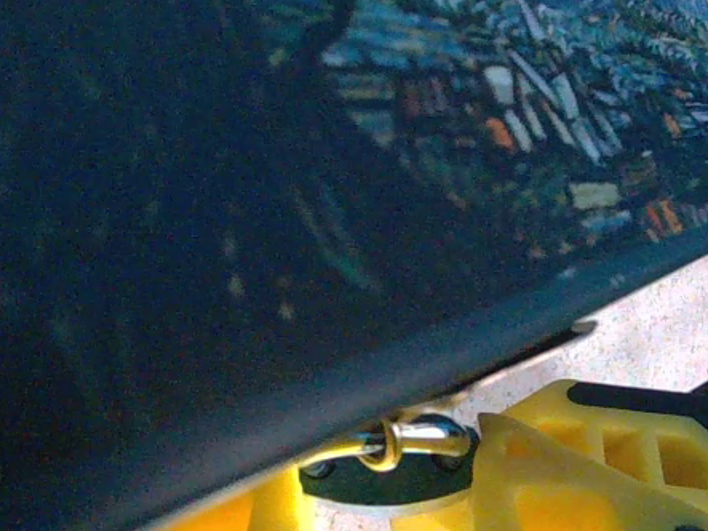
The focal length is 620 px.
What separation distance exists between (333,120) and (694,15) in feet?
0.265

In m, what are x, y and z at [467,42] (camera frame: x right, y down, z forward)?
(0.012, -0.024, 0.066)

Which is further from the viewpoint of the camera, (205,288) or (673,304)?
(673,304)

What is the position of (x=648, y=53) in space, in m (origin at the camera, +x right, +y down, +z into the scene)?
(0.043, -0.031, 0.086)

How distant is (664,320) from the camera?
1.276 feet

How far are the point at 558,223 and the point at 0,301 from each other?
50 millimetres

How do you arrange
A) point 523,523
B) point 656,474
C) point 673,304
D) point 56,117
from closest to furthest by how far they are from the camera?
point 56,117
point 523,523
point 656,474
point 673,304

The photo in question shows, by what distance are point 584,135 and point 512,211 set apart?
0.018 metres

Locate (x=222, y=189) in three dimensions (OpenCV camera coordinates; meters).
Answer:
(-0.010, -0.006, 0.048)

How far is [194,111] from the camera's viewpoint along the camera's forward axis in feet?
0.160

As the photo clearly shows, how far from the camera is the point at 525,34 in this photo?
7.2 centimetres

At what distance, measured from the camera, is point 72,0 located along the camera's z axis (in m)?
0.047

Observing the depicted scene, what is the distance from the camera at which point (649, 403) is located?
12.8 centimetres

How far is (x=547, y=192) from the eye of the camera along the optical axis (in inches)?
2.52

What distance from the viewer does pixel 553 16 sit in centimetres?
7.6

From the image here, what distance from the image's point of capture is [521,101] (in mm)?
67

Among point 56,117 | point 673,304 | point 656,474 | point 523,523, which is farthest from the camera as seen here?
point 673,304

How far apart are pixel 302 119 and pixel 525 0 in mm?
39

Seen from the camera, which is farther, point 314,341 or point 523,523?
point 523,523

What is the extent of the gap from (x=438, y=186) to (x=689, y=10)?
0.074 meters

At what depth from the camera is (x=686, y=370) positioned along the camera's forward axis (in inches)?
16.60
